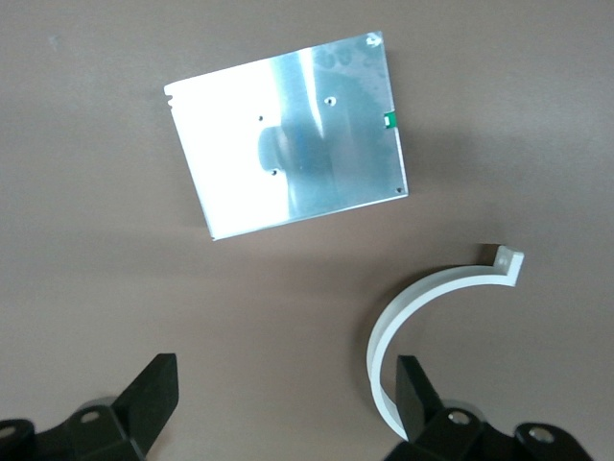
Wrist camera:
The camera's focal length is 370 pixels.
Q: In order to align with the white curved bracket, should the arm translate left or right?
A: right
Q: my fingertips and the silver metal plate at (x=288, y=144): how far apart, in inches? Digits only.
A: 5.2
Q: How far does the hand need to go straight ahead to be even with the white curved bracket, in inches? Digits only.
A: 4.4
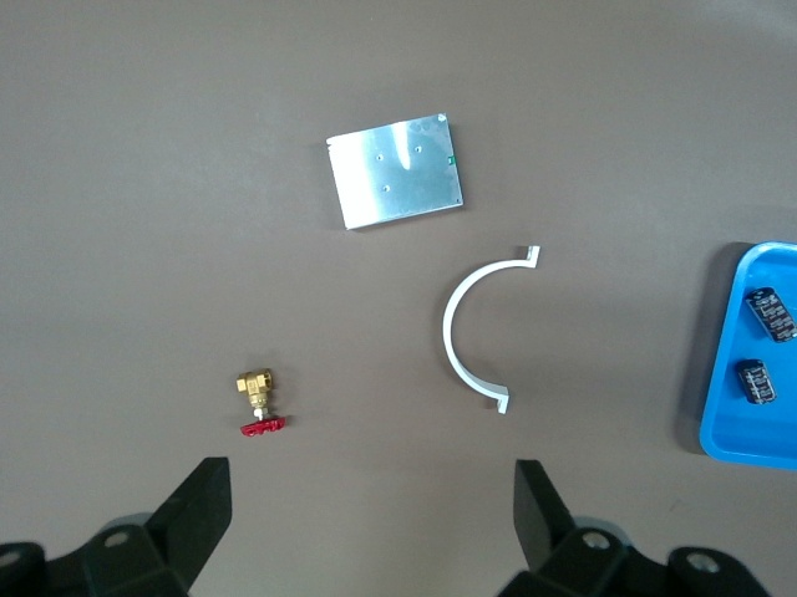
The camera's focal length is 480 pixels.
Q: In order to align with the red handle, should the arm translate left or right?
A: left
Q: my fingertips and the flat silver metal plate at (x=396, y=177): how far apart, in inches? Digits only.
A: 16.0
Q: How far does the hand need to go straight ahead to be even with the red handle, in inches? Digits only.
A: 15.6
